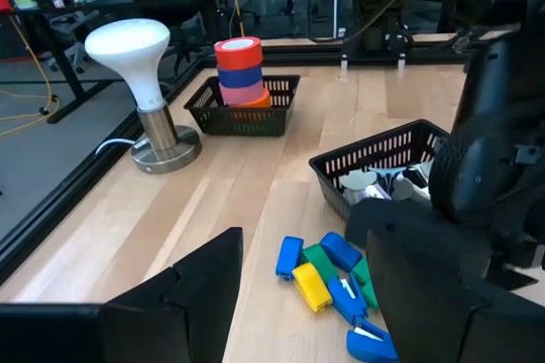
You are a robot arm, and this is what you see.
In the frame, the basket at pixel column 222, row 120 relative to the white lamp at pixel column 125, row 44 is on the right.
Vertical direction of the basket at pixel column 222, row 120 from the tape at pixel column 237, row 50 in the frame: down
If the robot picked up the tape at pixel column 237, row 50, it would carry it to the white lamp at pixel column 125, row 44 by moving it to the left in the frame.
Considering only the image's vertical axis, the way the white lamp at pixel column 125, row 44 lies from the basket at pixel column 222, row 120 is up.
